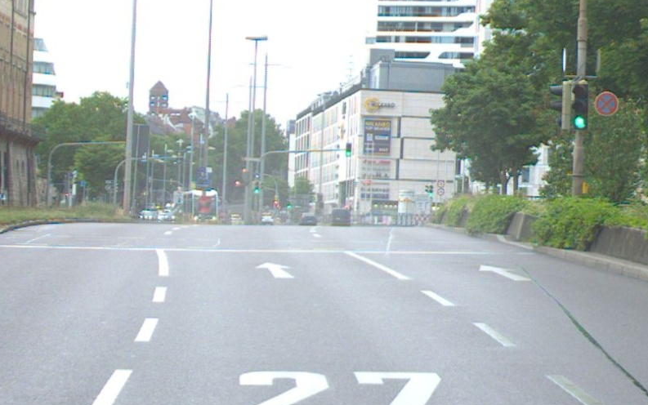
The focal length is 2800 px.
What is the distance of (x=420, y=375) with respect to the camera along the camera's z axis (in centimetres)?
1945

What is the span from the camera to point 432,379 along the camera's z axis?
19.3 metres

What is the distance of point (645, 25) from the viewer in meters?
56.9

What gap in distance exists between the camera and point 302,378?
63.3 ft

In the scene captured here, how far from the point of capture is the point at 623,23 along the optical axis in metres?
56.5

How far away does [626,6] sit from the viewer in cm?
5679

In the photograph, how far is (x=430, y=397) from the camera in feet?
58.8

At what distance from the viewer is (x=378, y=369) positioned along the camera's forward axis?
788 inches
